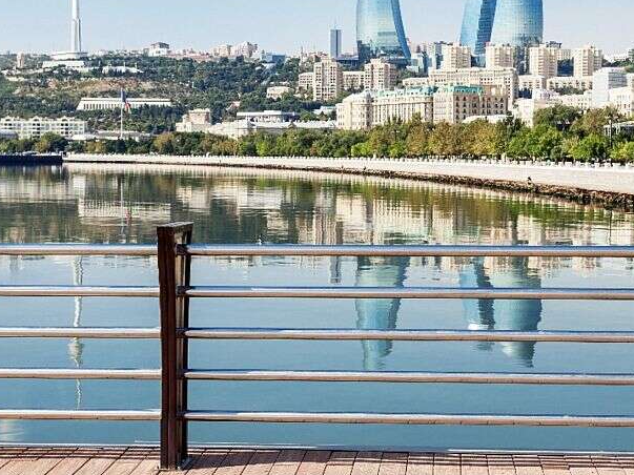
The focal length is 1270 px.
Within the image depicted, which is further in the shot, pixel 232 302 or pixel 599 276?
pixel 599 276

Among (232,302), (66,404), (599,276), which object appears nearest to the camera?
(66,404)

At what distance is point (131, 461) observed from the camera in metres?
5.81

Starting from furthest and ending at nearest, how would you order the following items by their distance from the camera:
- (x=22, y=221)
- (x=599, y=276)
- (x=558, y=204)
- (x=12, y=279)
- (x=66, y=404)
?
(x=558, y=204)
(x=22, y=221)
(x=599, y=276)
(x=12, y=279)
(x=66, y=404)

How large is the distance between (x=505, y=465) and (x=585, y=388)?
1045 cm

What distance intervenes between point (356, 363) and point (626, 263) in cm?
2009

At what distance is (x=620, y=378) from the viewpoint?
213 inches

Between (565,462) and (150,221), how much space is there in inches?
1929

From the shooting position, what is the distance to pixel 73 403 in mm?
14480

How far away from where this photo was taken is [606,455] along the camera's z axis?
5.72 meters

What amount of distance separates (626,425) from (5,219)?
169 ft

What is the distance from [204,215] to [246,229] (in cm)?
835

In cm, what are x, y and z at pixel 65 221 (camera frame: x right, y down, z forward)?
(-1060, -69, 5401)

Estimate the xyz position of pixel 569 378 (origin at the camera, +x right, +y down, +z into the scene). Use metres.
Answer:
(1.09, 0.61, 5.45)

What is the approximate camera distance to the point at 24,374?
18.7 feet

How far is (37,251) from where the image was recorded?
18.9 ft

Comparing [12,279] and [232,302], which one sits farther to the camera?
[12,279]

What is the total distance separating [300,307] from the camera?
20.8 m

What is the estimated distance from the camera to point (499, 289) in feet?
19.7

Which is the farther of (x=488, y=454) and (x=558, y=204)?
(x=558, y=204)

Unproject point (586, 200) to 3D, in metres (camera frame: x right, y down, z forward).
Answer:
(16.14, -2.23, 75.43)

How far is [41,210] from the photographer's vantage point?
6190 centimetres

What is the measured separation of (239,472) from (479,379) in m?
1.13
